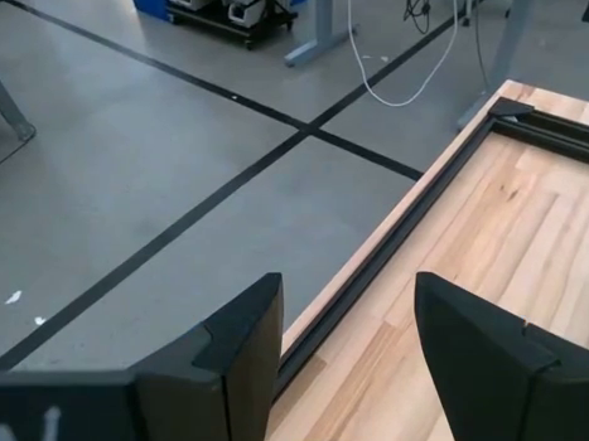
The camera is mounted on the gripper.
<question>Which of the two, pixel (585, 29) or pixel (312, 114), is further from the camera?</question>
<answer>Pixel (585, 29)</answer>
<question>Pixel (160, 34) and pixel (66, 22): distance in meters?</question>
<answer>Roughly 0.92 m</answer>
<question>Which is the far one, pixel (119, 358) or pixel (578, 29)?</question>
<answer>Pixel (578, 29)</answer>
